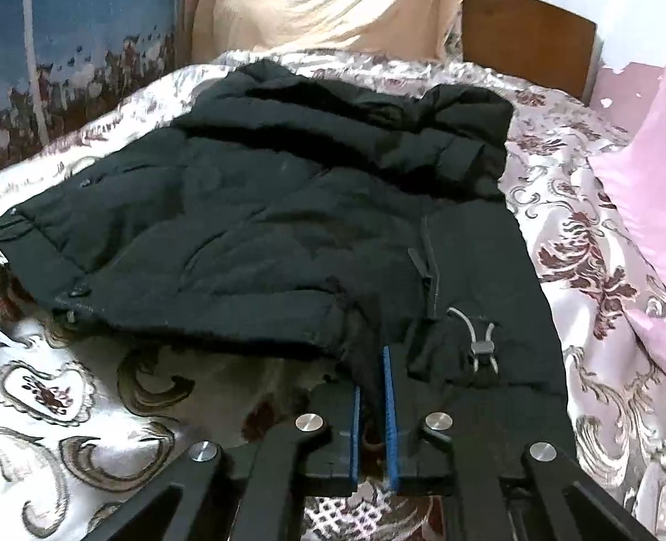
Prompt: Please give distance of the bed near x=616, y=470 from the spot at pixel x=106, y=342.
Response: around 33.1 cm

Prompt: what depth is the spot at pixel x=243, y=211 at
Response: around 29.2 cm

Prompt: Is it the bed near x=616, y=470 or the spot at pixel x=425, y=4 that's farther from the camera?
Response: the spot at pixel x=425, y=4

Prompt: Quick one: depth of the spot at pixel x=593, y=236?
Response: around 32.2 cm

